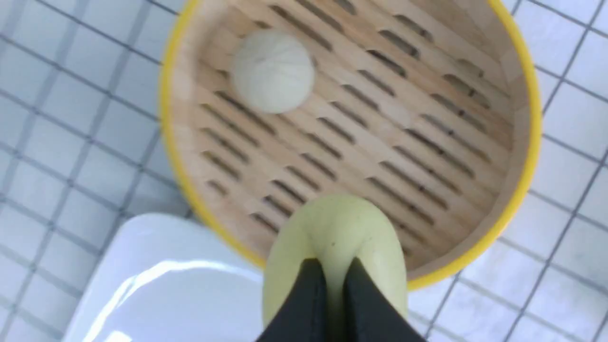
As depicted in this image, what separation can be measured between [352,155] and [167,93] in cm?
11.9

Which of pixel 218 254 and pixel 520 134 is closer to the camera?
pixel 520 134

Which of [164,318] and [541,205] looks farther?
[164,318]

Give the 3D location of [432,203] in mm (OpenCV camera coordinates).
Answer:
(74, 15, 268)

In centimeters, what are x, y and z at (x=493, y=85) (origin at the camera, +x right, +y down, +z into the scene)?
(10.5, -5.5, 25.3)

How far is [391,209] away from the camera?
272mm

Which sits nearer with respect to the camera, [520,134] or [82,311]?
[520,134]

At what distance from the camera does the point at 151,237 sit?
0.315 meters

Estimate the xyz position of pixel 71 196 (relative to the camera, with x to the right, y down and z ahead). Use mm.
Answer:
(-189, 14, 339)

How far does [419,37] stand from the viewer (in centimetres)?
26.4

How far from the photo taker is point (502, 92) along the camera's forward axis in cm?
25.0

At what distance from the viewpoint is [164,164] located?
12.82 inches

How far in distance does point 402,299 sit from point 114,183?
0.276m

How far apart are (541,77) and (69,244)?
14.38 inches

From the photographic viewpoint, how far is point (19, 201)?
34.6 centimetres

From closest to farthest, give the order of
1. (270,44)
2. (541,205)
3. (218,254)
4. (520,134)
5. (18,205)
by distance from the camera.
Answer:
(520,134), (270,44), (541,205), (218,254), (18,205)

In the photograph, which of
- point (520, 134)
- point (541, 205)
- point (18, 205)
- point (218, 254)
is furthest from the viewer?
point (18, 205)

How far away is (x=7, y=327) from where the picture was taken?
0.353 m

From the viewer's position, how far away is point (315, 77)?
0.274 metres

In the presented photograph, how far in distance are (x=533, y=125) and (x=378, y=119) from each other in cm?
8.7

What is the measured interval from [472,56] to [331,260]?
197mm

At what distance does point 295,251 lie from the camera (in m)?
0.121

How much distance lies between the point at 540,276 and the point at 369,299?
24.2cm
